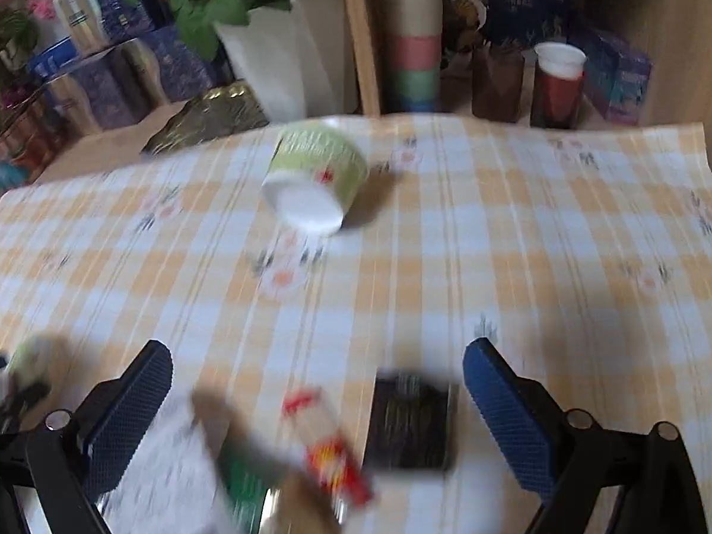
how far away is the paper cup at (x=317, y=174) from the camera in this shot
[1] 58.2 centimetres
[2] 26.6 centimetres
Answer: [2]
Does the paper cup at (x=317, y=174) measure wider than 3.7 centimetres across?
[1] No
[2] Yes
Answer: [2]
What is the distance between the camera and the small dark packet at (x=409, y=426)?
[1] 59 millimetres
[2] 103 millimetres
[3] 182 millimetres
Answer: [3]
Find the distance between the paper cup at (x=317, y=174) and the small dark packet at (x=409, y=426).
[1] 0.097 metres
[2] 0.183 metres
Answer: [2]
